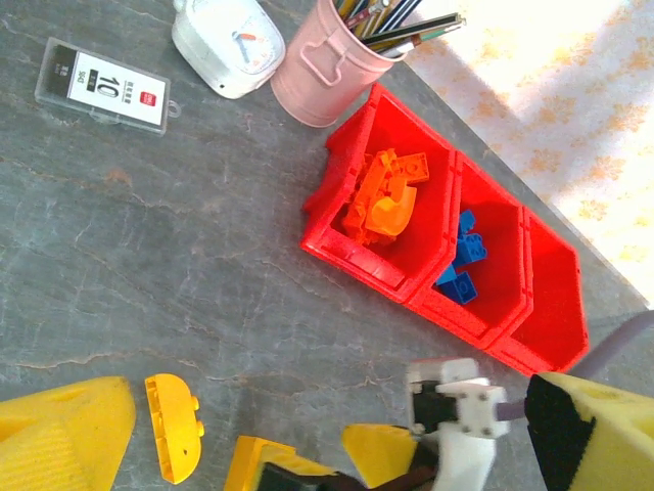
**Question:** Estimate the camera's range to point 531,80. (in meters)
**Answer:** 0.589 m.

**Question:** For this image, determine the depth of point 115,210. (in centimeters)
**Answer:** 29.4 cm.

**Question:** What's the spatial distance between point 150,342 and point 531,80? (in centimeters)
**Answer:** 61.5 cm.

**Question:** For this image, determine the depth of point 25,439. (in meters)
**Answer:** 0.065 m.

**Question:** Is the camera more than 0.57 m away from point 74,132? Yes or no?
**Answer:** No.

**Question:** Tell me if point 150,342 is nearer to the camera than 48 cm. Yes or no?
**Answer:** Yes.

